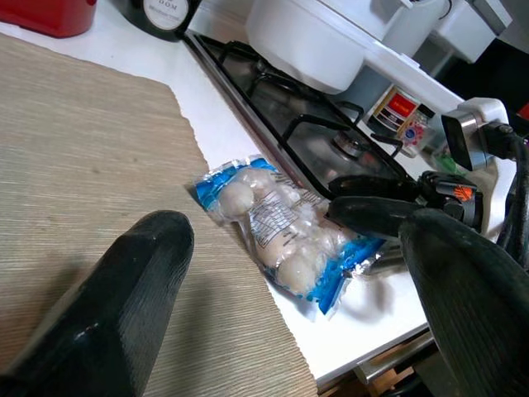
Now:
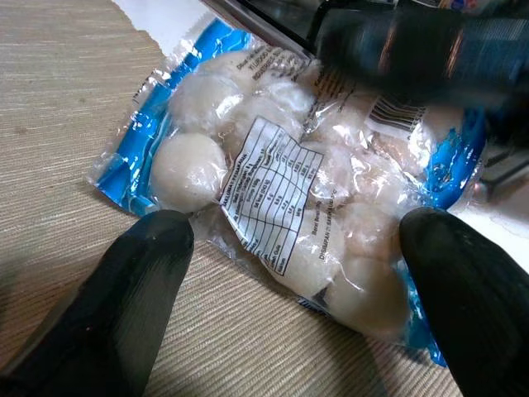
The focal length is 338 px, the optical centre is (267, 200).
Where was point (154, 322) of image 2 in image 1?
on the gripper
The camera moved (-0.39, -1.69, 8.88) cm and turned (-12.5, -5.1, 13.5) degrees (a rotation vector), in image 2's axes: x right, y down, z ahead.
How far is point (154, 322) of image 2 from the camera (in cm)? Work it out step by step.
Match in image 1: it moves with the camera, so can't triangulate
Depth ≈ 7.3 cm
